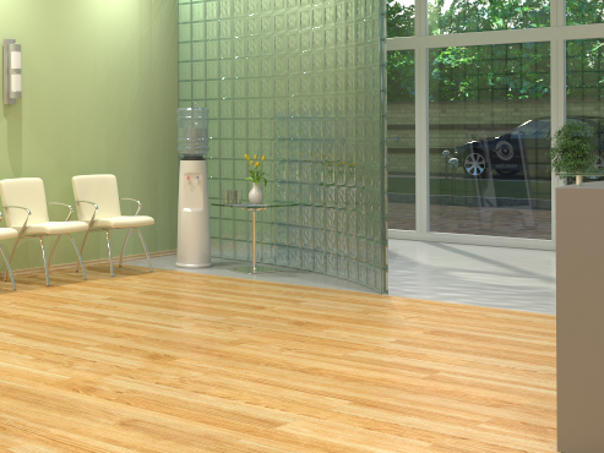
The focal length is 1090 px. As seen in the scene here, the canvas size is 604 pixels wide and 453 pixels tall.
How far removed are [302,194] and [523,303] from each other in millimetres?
2512

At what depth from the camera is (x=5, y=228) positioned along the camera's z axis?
878 cm

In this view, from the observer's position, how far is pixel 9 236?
868cm

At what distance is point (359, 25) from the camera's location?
897 centimetres

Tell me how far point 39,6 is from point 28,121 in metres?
1.07

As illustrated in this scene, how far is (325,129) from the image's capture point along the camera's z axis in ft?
31.6

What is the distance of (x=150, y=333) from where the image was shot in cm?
703

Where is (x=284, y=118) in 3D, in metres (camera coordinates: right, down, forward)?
(-0.16, -1.01, 10.14)

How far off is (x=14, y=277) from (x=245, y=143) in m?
2.58

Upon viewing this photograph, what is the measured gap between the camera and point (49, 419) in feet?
16.4

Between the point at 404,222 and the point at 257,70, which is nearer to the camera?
the point at 257,70

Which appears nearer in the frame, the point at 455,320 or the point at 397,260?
the point at 455,320

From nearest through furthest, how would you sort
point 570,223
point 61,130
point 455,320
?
point 570,223
point 455,320
point 61,130

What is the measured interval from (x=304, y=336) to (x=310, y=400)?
1618 mm

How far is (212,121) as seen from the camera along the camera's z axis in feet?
35.7

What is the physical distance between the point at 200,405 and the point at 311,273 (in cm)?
466

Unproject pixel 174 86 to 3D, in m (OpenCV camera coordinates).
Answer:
(-1.32, -1.45, 11.13)

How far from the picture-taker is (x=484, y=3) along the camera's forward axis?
11916 millimetres

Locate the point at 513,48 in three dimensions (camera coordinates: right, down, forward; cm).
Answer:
(227, -192, 1175)

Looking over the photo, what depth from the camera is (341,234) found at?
373 inches

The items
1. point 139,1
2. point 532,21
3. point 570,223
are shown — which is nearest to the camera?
point 570,223

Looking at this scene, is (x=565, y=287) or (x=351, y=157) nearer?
(x=565, y=287)

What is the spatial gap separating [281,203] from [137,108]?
1.89 meters
